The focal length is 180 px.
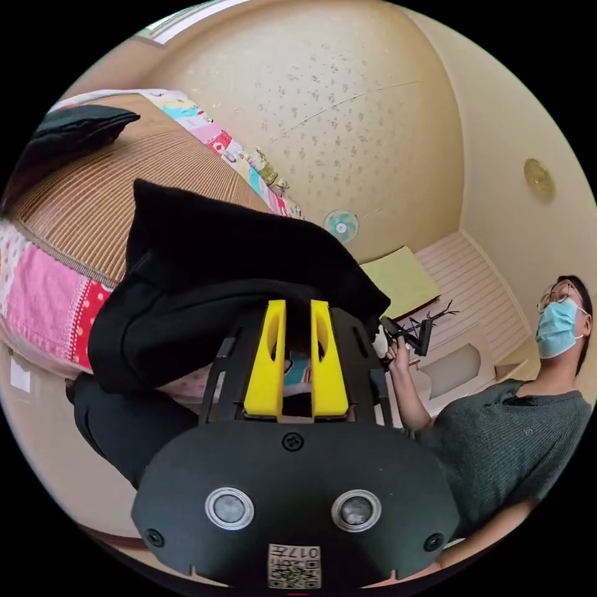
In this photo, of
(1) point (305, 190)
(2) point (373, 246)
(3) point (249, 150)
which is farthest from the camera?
(2) point (373, 246)

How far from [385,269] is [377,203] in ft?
3.949

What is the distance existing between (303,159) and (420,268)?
2.544 m

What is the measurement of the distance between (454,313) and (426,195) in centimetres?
202.5

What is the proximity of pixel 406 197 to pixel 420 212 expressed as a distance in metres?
0.489

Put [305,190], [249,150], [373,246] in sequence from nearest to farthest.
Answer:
[249,150], [305,190], [373,246]

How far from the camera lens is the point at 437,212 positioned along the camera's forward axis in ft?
7.692

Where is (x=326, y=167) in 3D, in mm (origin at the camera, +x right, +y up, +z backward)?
(327, 1531, -1725)

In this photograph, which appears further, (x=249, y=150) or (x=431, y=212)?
(x=431, y=212)

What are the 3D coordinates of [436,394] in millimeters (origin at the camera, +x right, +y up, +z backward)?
(2195, -1496, -2012)

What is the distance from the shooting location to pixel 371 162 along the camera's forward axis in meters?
1.694

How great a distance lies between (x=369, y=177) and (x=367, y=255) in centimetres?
141.4

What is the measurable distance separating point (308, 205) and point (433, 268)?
2683 millimetres

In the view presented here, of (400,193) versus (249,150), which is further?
(400,193)

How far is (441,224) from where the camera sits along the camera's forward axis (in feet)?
8.413

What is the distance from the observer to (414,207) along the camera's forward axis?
226.8 centimetres

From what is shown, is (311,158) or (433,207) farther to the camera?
(433,207)

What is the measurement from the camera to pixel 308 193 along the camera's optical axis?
1964mm

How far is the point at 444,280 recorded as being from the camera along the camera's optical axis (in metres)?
2.635

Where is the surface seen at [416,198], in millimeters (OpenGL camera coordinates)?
(1825, 1581, -2130)

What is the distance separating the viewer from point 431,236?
9.212 ft

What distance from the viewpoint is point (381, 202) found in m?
2.181

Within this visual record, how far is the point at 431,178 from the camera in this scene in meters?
1.826
